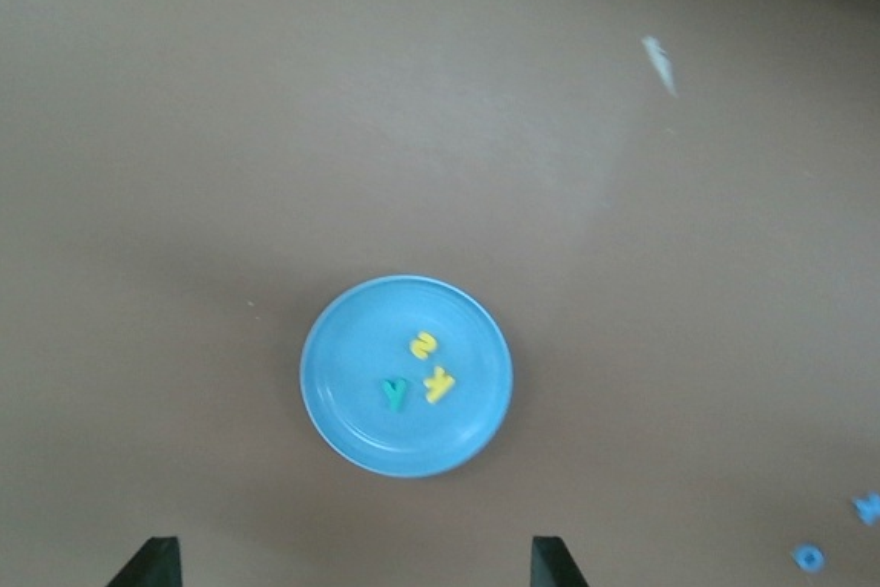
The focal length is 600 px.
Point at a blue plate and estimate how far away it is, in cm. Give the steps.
Position in the image: (399, 426)
Endpoints: (301, 376), (511, 376)
Apparent span = 511 − 301 = 210 px
Actual span ≈ 19.8 cm
Depth = focal length × actual span ÷ apparent span = 600 × 19.8 ÷ 210 = 56.6 cm
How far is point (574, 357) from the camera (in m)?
0.578
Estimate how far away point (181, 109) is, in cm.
53.8
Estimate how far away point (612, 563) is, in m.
0.623
